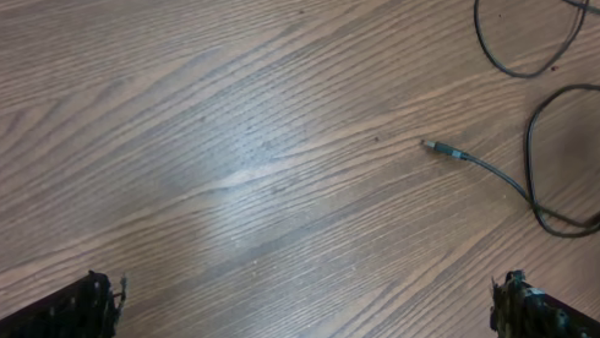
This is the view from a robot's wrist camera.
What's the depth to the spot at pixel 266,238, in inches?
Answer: about 15.0 in
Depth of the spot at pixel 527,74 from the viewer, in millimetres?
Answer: about 465 mm
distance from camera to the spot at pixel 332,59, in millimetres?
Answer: about 412 mm
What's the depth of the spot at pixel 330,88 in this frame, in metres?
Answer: about 0.408 m
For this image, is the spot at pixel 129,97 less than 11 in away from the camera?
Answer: nope
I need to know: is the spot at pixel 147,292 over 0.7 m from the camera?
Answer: nope
